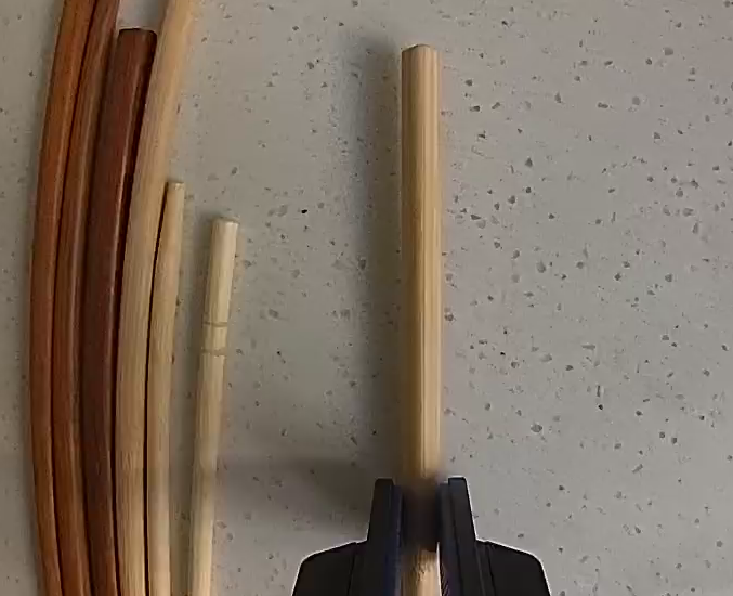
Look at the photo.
Q: Distance of the point at (159, 40) from camera < 100 millimetres? Write 1 for yes and 0 for no.
A: 0
Q: Tell me the distance from the viewpoint to the point at (413, 155).
A: 122 millimetres
Q: Work out how far the point at (458, 44) is from the camera's viewpoint.
A: 122 millimetres
Q: What distance is the point at (382, 561) from the camera at?
A: 92 millimetres
Q: Let me know the depth of the point at (465, 178).
A: 123 millimetres
